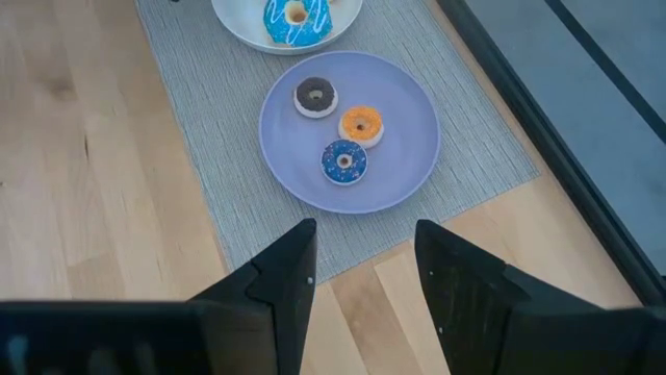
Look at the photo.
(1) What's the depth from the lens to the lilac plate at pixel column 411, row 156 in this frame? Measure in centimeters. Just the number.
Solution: 38.3
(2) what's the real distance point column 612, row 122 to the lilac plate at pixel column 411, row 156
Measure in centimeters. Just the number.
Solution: 160.2
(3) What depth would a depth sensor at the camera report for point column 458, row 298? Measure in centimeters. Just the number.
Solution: 7.8
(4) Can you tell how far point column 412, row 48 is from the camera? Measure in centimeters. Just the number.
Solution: 44.3
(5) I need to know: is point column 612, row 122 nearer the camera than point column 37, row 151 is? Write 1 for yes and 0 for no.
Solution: 0
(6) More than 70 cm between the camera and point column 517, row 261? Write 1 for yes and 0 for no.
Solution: 0
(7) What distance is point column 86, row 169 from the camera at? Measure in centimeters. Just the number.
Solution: 36.6
